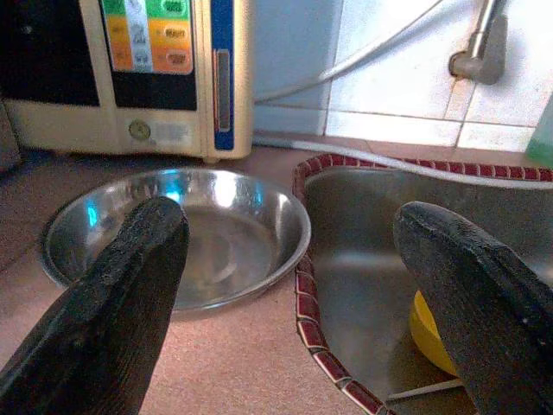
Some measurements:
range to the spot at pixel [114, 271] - 6.7 cm
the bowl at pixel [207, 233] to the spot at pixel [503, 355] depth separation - 19.9 cm
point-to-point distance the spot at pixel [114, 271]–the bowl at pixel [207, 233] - 19.7 cm
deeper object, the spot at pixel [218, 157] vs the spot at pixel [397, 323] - the spot at pixel [397, 323]
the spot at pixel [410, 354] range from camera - 36.2 cm
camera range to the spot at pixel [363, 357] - 35.4 cm
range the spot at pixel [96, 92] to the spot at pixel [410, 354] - 39.0 cm
